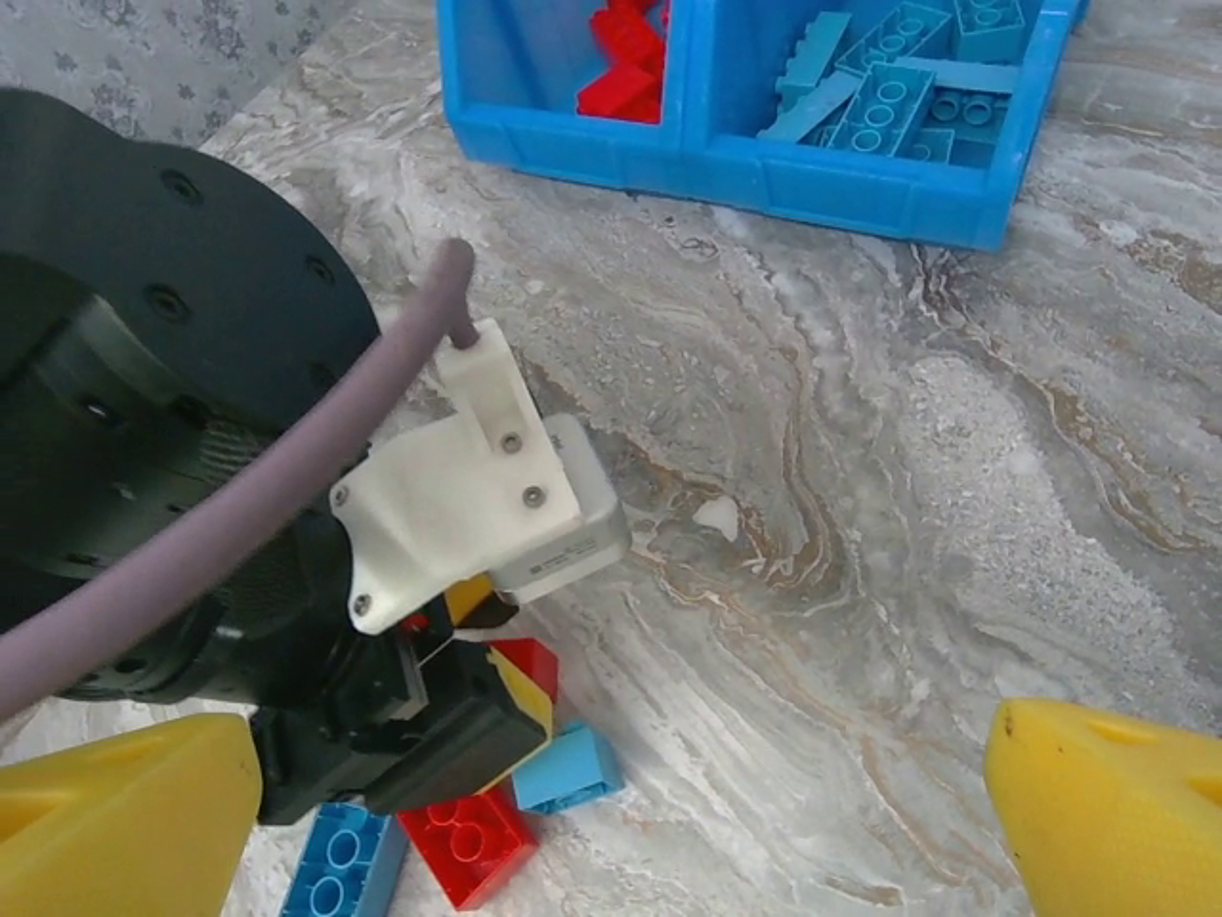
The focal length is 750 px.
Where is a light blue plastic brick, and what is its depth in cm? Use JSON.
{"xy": [354, 851], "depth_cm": 28.3}
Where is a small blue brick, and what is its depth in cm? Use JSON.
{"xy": [951, 75], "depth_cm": 37.4}
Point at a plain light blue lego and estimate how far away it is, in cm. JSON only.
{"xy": [825, 39], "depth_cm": 41.1}
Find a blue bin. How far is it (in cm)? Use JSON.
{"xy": [520, 58], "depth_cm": 45.2}
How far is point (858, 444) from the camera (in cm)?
32.9
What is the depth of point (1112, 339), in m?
0.32
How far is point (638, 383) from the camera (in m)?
0.37
